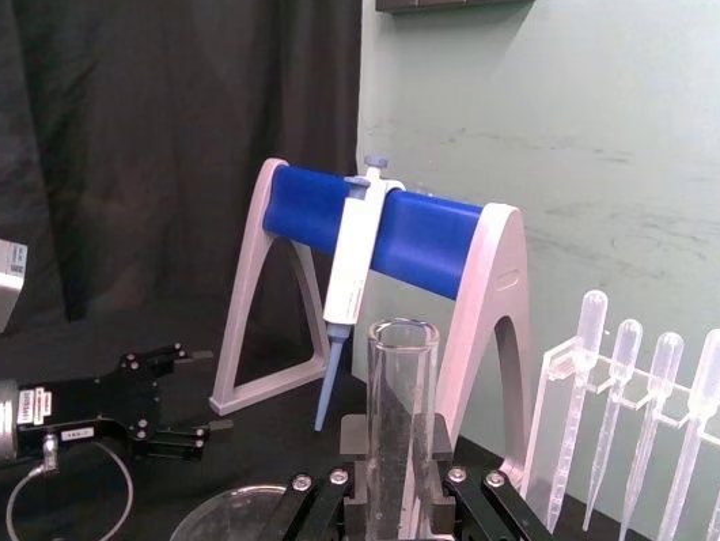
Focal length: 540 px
Q1. Find the distance between the tube near x=401, y=396 and the camera. Tell me briefly.
A1. 13.4cm.

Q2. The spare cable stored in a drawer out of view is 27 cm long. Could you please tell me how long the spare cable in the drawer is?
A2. 27 cm

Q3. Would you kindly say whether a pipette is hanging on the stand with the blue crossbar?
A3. Yes, one is.

Q4. For this image, determine the depth of point x=396, y=282. Answer in a sentence.
A4. Its depth is about 101.8cm.

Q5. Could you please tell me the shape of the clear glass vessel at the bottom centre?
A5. Cylindrical

Q6. distance camera point x=98, y=385
Answer in a sentence.
A6. The camera is 41.8cm from point x=98, y=385.

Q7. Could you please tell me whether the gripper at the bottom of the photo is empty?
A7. No, it isn't.

Q8. Tell me the distance between the camera and point x=660, y=2. Tell me briefly.
A8. 61.2cm, roughly.

